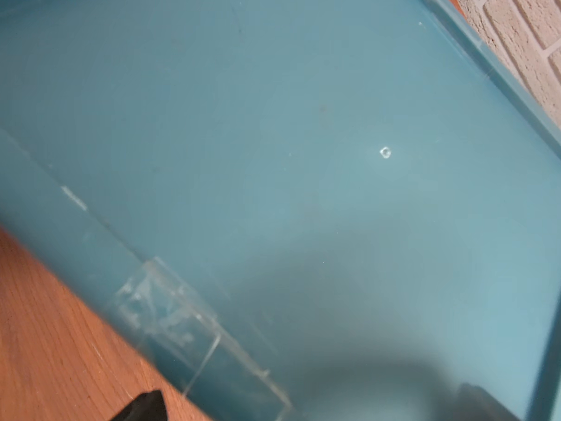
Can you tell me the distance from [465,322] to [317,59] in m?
0.11

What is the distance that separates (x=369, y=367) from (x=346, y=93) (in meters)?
0.10

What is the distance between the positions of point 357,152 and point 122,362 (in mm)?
254

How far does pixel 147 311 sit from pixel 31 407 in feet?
0.83

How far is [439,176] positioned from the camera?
12.7 cm

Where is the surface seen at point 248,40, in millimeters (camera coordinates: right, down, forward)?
(-12, -61, 124)

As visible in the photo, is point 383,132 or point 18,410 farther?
point 18,410

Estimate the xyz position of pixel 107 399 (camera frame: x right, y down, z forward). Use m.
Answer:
(-0.133, 0.139, 0.257)

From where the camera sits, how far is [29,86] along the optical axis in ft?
0.32

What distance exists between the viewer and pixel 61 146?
0.09 m

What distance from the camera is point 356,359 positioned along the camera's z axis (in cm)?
9.6

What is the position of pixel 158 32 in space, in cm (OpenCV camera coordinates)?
(-4.1, -5.7, 11.4)

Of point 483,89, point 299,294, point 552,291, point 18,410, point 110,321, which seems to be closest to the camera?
point 110,321

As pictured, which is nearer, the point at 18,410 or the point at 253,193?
the point at 253,193

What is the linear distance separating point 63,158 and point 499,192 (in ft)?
0.54

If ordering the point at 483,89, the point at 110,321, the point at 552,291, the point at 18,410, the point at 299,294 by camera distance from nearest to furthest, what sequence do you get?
the point at 110,321, the point at 299,294, the point at 552,291, the point at 483,89, the point at 18,410

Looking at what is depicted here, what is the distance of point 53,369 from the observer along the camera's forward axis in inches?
10.08

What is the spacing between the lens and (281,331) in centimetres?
9.4

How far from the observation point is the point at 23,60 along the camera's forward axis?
0.324 feet

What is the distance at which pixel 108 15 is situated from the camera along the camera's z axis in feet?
0.36

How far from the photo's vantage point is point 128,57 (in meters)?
0.11

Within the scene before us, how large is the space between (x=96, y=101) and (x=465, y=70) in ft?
0.55

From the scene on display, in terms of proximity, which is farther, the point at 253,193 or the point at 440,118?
the point at 440,118
